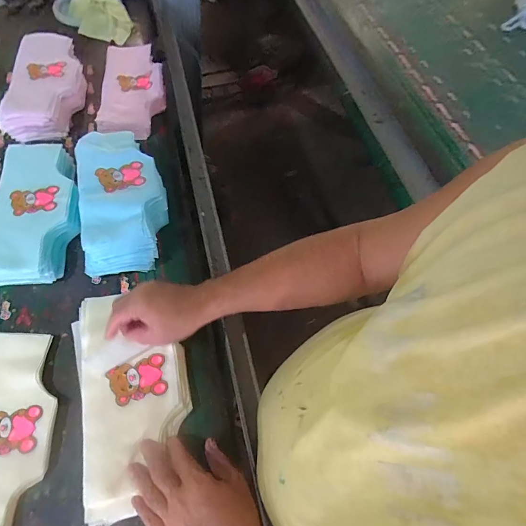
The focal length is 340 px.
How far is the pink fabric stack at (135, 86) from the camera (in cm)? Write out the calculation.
Edges: (135, 46), (136, 140)
Real size ≈ 22.4 cm
Size in the image = √((136 − 135)² + (140 − 46)²) = 94 px
Depth = focal length × real size ÷ size in the image = 340 × 22.4 ÷ 94 = 81.0 cm
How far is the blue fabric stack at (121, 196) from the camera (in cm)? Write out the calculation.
Edges: (118, 132), (127, 272)
Real size ≈ 26.6 cm
Size in the image = √((127 − 118)² + (272 − 132)²) = 140 px
Depth = focal length × real size ÷ size in the image = 340 × 26.6 ÷ 140 = 64.6 cm
